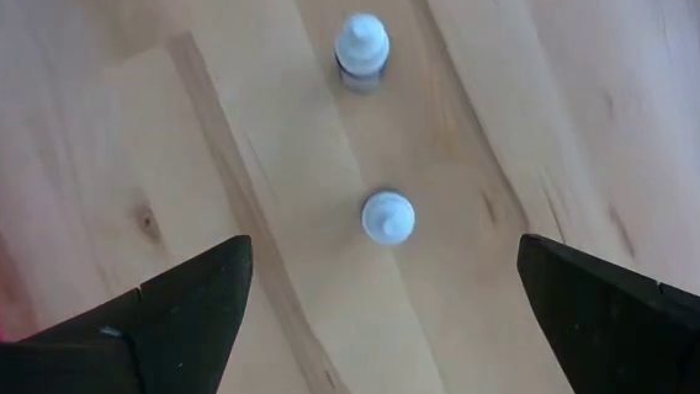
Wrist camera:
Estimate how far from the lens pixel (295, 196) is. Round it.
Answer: 17 cm
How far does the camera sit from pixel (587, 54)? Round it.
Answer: 17 cm
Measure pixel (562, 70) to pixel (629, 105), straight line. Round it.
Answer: 3 cm
